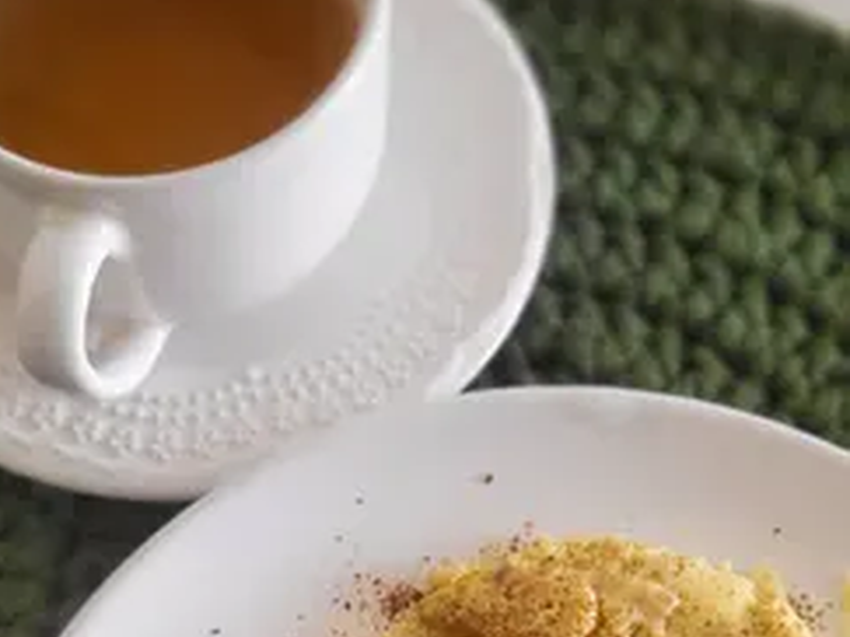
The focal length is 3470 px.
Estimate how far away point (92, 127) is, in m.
0.631
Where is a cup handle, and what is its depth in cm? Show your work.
Pixel: (71, 309)
Endpoints: (57, 215), (103, 400)
Apparent span = √((103 - 57)² + (400 - 215)²) = 191 px
Real span ≈ 3.3 cm
Depth = focal length · real span / apparent span = 3470 · 3.3 / 191 = 60.0 cm
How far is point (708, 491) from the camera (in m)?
0.636
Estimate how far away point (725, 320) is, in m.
0.671
